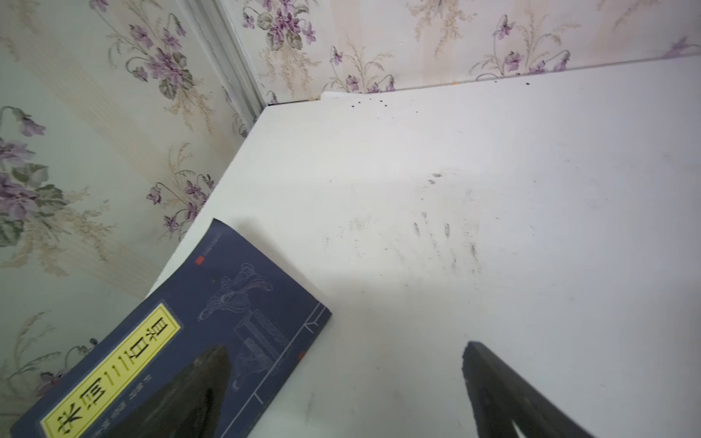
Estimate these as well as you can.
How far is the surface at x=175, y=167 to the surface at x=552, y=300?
43 cm
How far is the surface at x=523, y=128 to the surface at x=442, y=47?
16 cm
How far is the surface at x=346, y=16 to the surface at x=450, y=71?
17 cm
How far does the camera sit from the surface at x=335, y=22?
35 cm
